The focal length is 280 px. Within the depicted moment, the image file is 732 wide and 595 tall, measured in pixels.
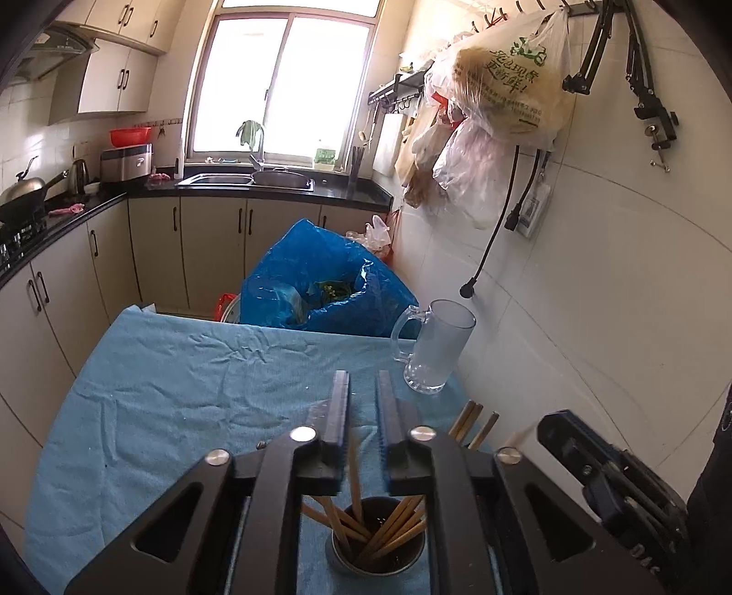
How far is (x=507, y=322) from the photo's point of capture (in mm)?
547

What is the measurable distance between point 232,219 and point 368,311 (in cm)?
100.8

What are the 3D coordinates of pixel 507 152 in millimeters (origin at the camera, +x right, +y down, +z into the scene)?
(316, -338, 492)

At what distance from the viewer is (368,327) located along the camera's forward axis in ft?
2.097

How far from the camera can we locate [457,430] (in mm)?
207

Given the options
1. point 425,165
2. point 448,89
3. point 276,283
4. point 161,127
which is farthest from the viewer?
point 161,127

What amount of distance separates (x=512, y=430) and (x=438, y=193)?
0.748 m

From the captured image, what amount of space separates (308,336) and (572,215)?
54.3cm

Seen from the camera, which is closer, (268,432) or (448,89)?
(268,432)

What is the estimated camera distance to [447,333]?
0.413 meters

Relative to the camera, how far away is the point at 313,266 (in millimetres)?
763

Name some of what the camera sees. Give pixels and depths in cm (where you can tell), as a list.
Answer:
- round metal holder [380,564]
- blue cloth [182,388]: 35.6 cm
- clear glass mug [435,348]
- blue plastic bag [320,279]: 79.4 cm
- tiled wall [595,321]: 33.2 cm

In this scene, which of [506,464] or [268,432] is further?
[268,432]

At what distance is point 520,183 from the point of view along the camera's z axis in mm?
488

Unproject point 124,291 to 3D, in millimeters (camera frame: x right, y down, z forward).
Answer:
(-1349, -85, 1156)

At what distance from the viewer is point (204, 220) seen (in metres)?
1.217

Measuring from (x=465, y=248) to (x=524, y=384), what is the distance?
39.5 cm

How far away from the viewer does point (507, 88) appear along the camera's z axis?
310mm
